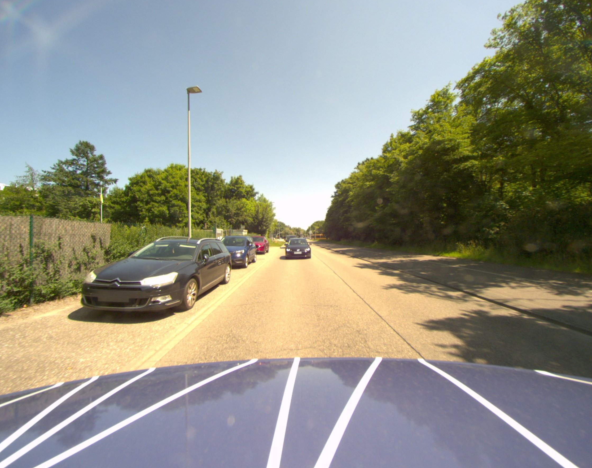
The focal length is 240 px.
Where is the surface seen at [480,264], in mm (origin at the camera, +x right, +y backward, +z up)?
(8746, -11399, -1466)

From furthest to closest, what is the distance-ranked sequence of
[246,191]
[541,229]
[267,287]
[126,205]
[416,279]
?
[246,191], [126,205], [541,229], [416,279], [267,287]

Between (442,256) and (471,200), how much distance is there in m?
6.87

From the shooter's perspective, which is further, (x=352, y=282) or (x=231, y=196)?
(x=231, y=196)

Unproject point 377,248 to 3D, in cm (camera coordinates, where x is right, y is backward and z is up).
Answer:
(895, -2648, -165)

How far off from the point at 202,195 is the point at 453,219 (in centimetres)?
3703

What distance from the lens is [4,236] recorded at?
4347 millimetres

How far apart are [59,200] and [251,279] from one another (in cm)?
5122

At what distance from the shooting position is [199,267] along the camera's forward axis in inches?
227

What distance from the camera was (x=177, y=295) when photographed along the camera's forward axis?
15.0ft

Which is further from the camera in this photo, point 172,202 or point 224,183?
point 224,183

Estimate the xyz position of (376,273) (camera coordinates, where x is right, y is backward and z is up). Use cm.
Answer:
(357, -1072, -177)

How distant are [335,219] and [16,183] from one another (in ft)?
234

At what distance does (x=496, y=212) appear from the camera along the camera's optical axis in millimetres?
15631

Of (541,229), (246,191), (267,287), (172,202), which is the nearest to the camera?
(267,287)

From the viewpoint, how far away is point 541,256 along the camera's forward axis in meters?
11.6

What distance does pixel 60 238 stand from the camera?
5.38m

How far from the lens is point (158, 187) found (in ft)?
123

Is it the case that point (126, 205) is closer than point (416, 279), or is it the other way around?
point (416, 279)

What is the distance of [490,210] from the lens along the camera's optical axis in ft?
56.0

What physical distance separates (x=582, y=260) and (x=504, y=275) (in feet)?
11.0

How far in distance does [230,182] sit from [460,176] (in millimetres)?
41878

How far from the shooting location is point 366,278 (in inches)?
358
